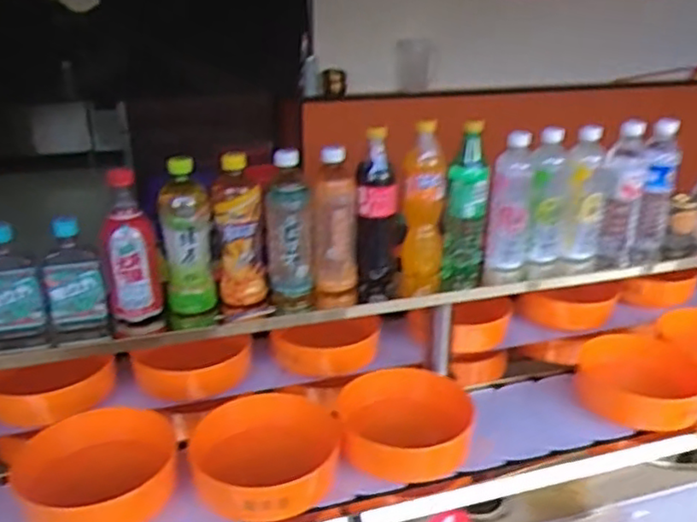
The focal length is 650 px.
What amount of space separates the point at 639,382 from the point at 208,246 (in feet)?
2.320

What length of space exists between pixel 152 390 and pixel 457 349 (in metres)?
0.564

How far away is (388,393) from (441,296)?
185 mm

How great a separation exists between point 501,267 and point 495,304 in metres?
0.152

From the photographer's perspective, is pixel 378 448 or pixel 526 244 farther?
pixel 526 244

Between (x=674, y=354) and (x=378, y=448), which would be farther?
(x=674, y=354)

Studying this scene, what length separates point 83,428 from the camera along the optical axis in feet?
3.335

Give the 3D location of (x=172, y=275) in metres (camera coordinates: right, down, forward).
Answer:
(-0.247, 0.020, 0.928)

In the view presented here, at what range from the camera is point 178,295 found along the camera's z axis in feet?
3.181

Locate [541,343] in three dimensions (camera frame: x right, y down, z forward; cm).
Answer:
(39.6, 16.8, 132.9)

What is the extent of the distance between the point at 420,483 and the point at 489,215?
434 mm

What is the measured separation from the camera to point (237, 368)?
3.818 feet

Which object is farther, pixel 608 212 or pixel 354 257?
pixel 608 212

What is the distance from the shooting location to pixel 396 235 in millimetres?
1027

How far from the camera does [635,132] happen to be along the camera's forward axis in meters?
1.061

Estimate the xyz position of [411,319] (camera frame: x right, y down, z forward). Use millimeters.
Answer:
(113, 104, 1174)

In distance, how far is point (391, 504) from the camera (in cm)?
91.6

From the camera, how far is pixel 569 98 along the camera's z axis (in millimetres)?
1053

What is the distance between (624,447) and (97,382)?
88.0cm

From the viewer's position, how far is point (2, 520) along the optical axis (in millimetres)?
816

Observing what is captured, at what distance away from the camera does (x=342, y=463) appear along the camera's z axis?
91.3 cm
